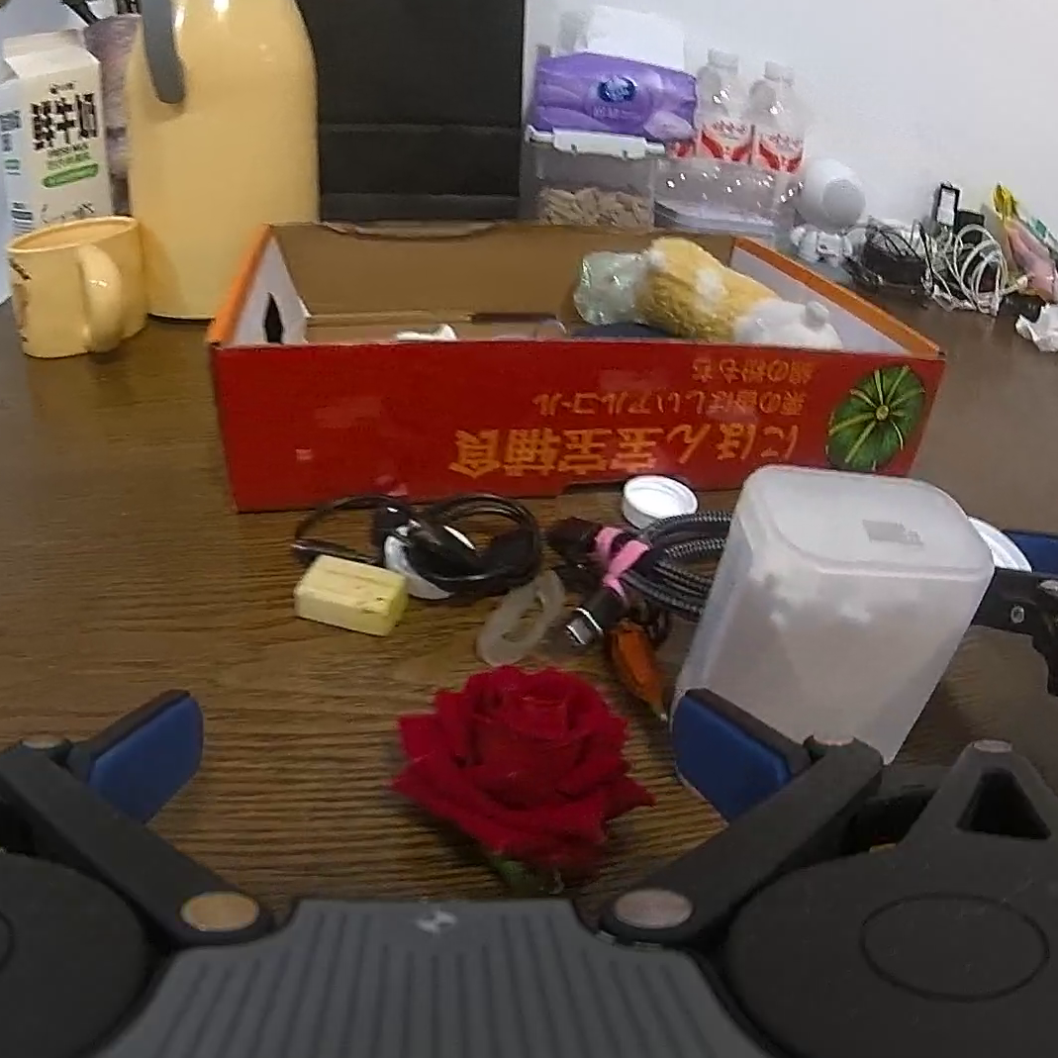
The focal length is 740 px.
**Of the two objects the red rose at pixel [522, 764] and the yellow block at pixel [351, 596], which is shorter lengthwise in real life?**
the yellow block

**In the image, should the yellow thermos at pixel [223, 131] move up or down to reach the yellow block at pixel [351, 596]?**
down

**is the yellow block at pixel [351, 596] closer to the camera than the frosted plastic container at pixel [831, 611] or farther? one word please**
farther

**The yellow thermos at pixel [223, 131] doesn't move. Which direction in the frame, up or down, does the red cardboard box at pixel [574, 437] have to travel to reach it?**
up

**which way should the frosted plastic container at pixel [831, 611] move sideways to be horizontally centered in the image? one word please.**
left

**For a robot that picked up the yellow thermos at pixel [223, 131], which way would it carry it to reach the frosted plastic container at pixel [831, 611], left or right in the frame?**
right

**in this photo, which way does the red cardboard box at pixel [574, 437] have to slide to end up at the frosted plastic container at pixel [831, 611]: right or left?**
right

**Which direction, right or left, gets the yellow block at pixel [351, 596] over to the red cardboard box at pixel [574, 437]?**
right

